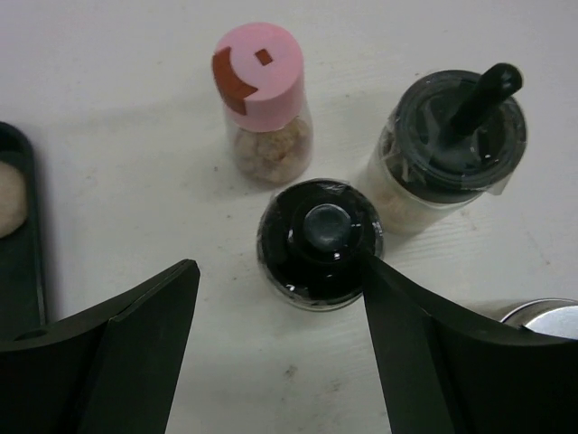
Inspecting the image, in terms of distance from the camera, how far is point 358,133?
28.3cm

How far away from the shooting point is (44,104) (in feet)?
0.978

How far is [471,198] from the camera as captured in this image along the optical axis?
0.575 ft

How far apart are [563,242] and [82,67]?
41.2 cm

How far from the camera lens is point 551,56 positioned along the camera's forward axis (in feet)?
0.960

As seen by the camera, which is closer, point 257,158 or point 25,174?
point 257,158

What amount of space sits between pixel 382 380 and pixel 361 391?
0.457 ft

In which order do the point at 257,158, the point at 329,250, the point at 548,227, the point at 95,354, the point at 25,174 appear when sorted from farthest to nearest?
the point at 25,174, the point at 548,227, the point at 257,158, the point at 329,250, the point at 95,354

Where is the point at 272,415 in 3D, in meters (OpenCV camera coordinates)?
(-0.012, 0.132, 0.239)

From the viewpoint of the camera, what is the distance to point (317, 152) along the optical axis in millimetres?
281

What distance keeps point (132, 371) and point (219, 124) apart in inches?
9.12

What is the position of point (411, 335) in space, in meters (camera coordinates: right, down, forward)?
(0.030, 0.029, 0.088)

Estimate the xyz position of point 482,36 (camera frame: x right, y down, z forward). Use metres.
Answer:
(0.164, -0.156, 0.299)

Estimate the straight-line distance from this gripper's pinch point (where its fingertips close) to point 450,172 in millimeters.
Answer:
88

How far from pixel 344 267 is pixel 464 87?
0.343ft

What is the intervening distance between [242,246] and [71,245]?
13.2 centimetres

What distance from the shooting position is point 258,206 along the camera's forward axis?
0.272 m

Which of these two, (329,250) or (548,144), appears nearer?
(329,250)

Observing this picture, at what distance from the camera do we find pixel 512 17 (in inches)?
11.90

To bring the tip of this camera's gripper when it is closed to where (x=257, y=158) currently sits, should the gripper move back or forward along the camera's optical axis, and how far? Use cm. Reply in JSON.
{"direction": "forward", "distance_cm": 9.1}

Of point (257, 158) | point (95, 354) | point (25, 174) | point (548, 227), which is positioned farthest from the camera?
point (25, 174)

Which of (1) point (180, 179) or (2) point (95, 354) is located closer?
(2) point (95, 354)

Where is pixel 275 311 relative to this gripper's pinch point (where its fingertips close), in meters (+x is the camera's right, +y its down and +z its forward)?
(-0.006, 0.046, 0.105)

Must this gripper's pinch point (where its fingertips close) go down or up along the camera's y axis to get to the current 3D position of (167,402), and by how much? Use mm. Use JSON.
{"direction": "down", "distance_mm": 39}

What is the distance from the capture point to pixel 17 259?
269 mm

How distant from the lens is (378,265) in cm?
12.9

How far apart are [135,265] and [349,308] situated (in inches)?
6.35
